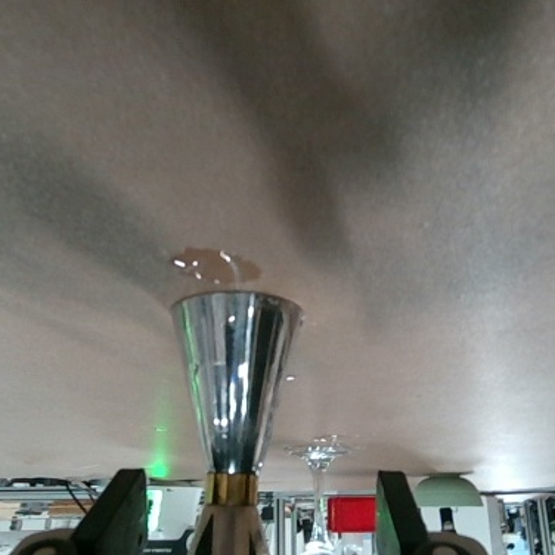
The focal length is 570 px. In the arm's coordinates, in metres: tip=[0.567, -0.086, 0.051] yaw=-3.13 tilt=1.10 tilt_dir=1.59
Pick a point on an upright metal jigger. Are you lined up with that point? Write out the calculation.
Upright metal jigger: at (235, 375)
Spot straight below the gripper: (259, 497)
Error right in the image ≈ -0.006 m
Error up in the image ≈ 0.012 m
Image right, in the arm's axes = (cos(yaw), sin(yaw)) = (cos(-3.13), sin(-3.13)) = (-1.000, -0.012)
Image up, in the arm's axes = (-sin(yaw), cos(yaw)) = (0.012, -1.000)
Move = error right × image right + error up × image up = -0.006 × (-1.000, -0.012) + 0.012 × (0.012, -1.000) = (0.006, -0.012) m
Target = tip + move = (0.567, -0.086) + (0.006, -0.012) = (0.573, -0.098) m
Distance to move = √(0.006² + (-0.012)²) = 0.013 m
Lined up (within 0.02 m)? 0.013 < 0.02, so yes
